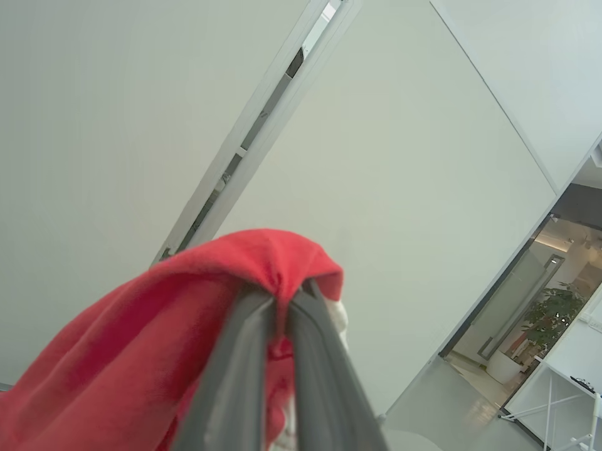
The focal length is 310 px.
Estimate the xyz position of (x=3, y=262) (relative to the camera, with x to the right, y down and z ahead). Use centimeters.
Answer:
(-54.7, 6.8, 49.9)

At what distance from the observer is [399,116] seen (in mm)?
758

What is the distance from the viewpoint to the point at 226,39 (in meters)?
0.530

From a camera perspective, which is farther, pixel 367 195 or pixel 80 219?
pixel 367 195

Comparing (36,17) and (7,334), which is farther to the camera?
(7,334)

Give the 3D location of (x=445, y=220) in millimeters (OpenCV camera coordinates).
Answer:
(428, -15, 958)

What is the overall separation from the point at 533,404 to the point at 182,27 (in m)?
4.299

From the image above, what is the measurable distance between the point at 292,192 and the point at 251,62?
278mm

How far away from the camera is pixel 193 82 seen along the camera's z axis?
0.534m

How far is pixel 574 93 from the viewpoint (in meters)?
1.072

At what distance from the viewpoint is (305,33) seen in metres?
0.596

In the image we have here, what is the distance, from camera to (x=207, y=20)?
503 millimetres

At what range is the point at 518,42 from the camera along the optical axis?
871 mm

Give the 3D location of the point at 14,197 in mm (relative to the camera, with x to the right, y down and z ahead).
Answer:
(-496, -49, 473)

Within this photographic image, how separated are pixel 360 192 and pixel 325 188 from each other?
0.103 metres

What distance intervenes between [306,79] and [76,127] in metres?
0.440

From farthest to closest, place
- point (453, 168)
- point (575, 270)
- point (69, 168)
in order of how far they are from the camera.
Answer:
1. point (575, 270)
2. point (453, 168)
3. point (69, 168)

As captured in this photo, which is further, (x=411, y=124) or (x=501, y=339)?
(x=501, y=339)

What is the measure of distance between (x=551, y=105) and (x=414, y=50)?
2.090 feet

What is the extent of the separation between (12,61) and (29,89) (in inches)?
1.68

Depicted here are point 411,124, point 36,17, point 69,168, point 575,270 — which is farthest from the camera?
point 575,270

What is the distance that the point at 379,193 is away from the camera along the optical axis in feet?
2.655

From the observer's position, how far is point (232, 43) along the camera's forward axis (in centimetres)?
53.8
